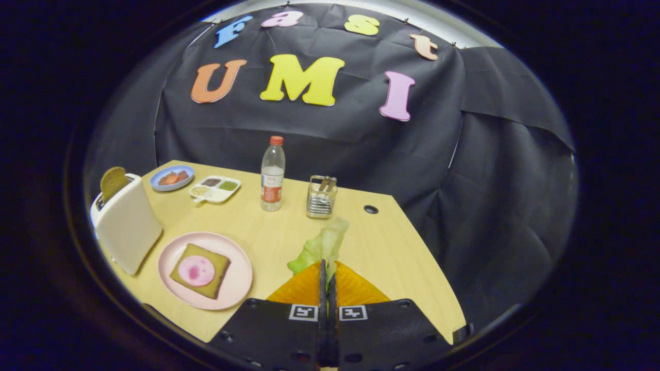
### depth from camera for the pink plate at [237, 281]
~21.0 centimetres

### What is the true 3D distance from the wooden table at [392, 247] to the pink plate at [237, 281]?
~38.7 centimetres

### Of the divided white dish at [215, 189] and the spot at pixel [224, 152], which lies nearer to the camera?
The divided white dish at [215, 189]

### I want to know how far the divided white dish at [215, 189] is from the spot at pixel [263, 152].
~35.3 centimetres

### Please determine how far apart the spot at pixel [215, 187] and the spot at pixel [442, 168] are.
~107.2 centimetres

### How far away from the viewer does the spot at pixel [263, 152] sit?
~73.2 centimetres

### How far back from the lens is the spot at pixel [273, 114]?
~65.8 centimetres

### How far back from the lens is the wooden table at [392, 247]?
~41.2 centimetres

